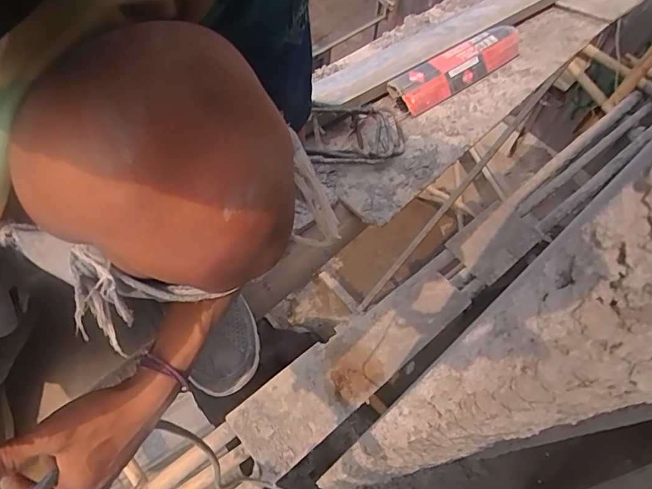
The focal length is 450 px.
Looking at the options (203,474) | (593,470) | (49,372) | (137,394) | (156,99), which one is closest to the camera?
(156,99)

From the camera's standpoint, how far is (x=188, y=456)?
2.320 meters

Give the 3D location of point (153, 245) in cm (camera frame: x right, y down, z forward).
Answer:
(-6.7, 0.0, 17.2)

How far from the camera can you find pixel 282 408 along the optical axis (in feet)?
7.982

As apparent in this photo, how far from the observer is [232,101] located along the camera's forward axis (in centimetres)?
17.3

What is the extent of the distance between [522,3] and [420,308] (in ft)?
6.593

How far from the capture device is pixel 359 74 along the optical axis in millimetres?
778

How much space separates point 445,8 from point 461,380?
994 mm

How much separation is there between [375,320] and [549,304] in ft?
8.432

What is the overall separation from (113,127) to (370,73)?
0.697 metres

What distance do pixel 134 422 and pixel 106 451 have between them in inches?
1.05

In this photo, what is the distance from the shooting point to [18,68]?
0.200m

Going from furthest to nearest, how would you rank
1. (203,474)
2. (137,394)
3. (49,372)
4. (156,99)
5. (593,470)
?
(203,474) → (593,470) → (49,372) → (137,394) → (156,99)

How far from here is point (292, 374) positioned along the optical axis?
2520 millimetres

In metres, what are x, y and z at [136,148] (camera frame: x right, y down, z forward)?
(-0.065, -0.033, 0.151)

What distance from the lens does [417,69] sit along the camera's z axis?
2.624 ft

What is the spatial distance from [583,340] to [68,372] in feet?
1.749

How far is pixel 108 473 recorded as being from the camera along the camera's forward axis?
34.1 cm

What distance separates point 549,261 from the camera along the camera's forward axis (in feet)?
0.488

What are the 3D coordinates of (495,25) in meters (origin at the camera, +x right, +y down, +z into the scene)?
(0.326, -0.424, 0.879)

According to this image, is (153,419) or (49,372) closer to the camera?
(153,419)

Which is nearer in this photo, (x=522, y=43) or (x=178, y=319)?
(x=178, y=319)

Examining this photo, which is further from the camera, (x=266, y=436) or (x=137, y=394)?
(x=266, y=436)
